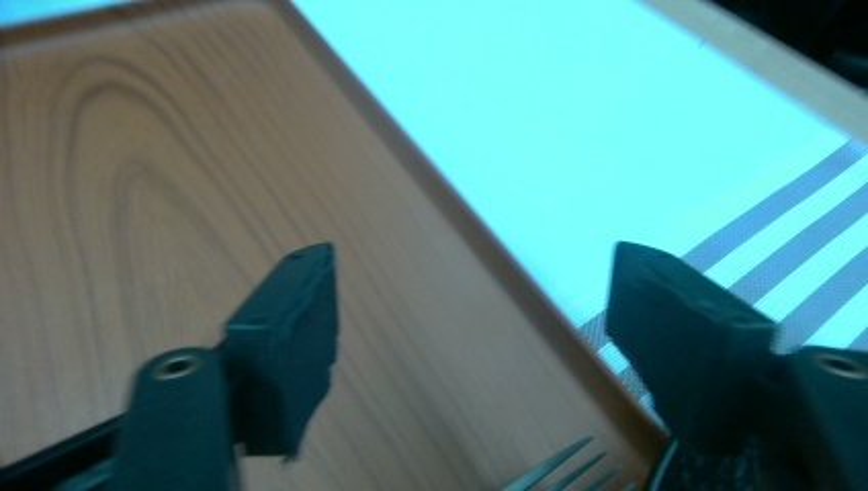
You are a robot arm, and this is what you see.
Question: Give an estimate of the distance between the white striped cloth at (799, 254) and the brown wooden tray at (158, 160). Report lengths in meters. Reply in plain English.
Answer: Around 0.311 m.

